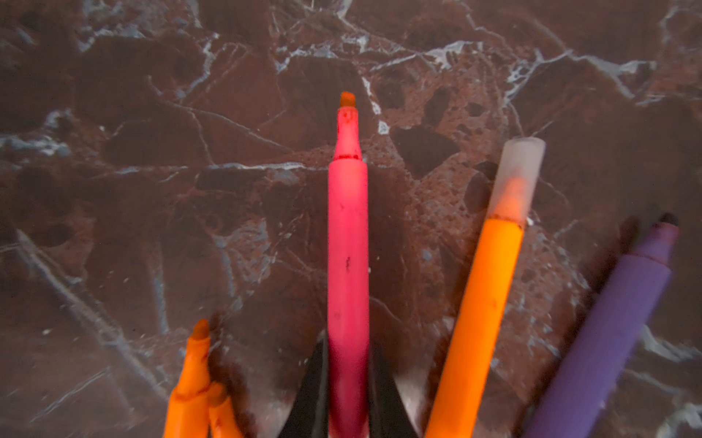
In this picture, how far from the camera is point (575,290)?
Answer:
0.114 m
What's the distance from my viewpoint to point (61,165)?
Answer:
0.109 m
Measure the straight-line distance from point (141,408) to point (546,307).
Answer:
0.182 m
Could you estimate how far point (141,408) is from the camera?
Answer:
0.103 m
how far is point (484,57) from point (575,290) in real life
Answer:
0.112 m
